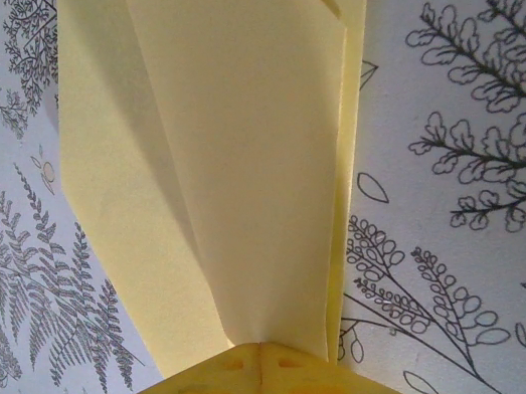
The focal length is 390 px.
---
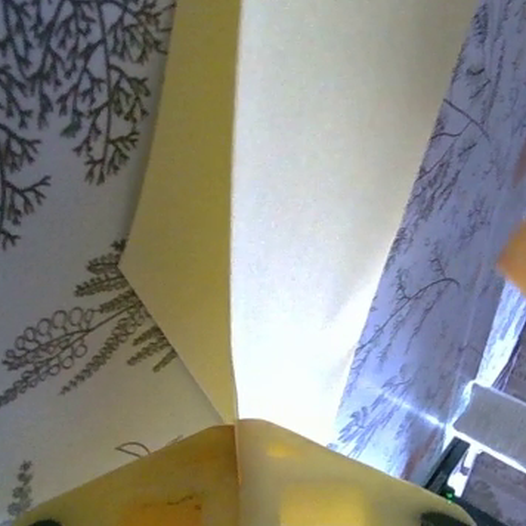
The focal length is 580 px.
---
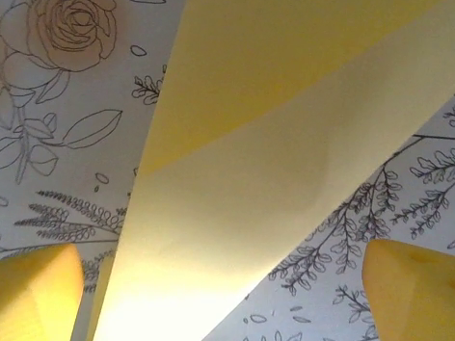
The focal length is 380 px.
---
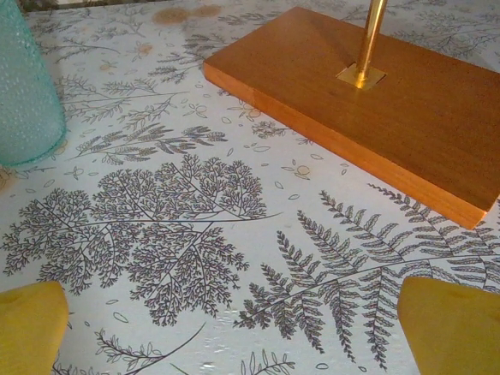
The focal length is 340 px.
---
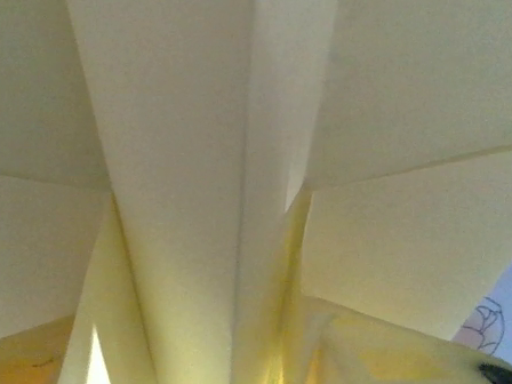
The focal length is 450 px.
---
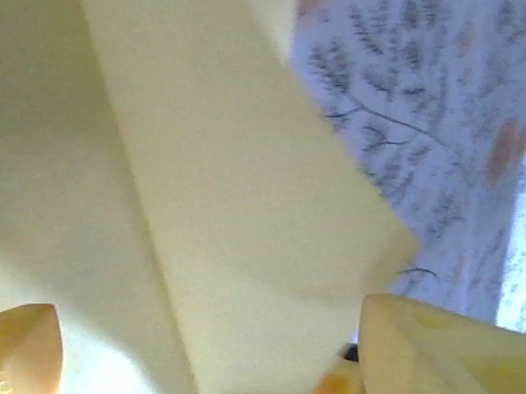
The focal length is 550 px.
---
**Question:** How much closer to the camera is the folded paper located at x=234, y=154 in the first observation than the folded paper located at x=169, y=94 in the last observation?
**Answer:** 29 millimetres.

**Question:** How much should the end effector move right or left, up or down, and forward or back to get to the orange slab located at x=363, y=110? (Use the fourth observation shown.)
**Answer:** Right 87 millimetres, then up 15 millimetres, then forward 141 millimetres.

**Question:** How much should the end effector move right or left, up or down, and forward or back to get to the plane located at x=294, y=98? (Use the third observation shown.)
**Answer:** Right 20 millimetres, then up 32 millimetres, then forward 28 millimetres.

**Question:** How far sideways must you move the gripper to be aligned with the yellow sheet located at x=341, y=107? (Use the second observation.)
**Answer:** Right 20 millimetres.

